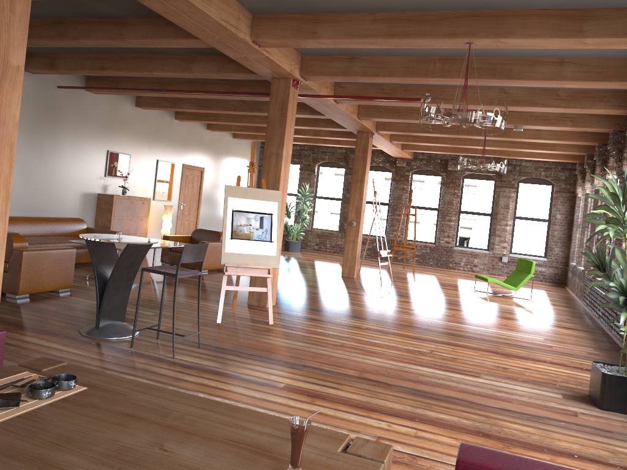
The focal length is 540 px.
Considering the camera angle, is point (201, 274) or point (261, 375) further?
point (201, 274)

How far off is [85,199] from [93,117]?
5.25 feet

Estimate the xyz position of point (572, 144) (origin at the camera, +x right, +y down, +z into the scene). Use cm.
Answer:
(544, -137, 1138)

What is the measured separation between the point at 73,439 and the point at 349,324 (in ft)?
17.0

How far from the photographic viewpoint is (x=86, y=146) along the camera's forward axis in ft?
34.1

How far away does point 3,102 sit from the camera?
3.24 m

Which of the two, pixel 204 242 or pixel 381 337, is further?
pixel 204 242

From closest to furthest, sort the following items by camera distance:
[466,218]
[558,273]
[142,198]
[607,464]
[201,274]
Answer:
1. [607,464]
2. [201,274]
3. [142,198]
4. [558,273]
5. [466,218]

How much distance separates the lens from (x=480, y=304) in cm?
966

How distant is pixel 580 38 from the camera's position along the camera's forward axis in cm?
471

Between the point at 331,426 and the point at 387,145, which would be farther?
the point at 387,145

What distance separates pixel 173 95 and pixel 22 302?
4.81 metres

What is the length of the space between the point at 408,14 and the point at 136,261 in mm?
3553

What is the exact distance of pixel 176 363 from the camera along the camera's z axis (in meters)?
4.53

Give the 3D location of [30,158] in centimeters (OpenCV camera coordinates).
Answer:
(-482, -87, 925)

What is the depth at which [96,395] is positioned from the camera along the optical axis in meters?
2.25

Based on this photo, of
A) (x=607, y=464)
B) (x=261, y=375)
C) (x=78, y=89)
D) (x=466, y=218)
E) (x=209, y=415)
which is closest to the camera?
(x=209, y=415)

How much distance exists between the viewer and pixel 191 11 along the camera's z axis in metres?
4.97

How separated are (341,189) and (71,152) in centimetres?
860

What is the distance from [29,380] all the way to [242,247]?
406cm

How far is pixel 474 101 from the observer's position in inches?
188

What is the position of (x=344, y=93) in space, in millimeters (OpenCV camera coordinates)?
(484, -1827, 8495)

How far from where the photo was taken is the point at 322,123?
11.7 metres
